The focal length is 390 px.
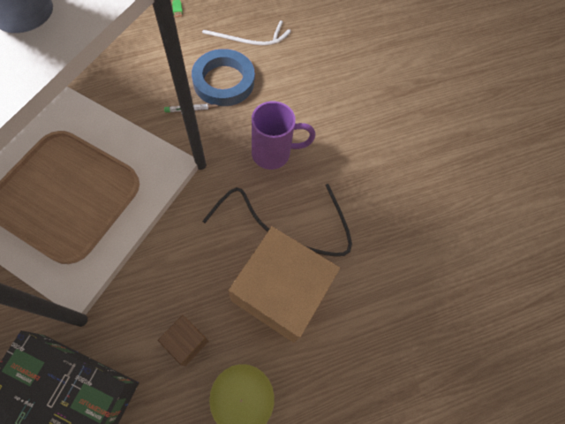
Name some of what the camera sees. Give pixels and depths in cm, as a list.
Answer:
- mug (275, 124): 64.7 cm
- tray (62, 196): 59.2 cm

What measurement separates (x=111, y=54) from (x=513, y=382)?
0.868 m

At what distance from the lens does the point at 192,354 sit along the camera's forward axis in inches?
19.76

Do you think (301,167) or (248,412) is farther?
(301,167)

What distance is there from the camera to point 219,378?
1.561 feet

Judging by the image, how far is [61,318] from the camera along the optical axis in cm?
47.1

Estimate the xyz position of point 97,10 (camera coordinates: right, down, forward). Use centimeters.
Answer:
(-16.1, -17.5, 32.6)

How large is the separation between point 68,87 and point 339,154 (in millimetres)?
502

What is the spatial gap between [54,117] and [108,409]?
48.8cm

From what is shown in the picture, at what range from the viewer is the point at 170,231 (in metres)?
0.602

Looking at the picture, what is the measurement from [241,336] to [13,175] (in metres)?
0.446

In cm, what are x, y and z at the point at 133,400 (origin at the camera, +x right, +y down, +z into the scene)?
(-20.0, 25.2, 50.6)

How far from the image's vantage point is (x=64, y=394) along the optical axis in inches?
17.62

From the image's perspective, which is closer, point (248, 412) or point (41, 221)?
point (248, 412)

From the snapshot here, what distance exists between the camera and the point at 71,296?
1.761ft

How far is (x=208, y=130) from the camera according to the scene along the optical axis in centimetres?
68.1

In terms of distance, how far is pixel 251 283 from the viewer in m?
0.501
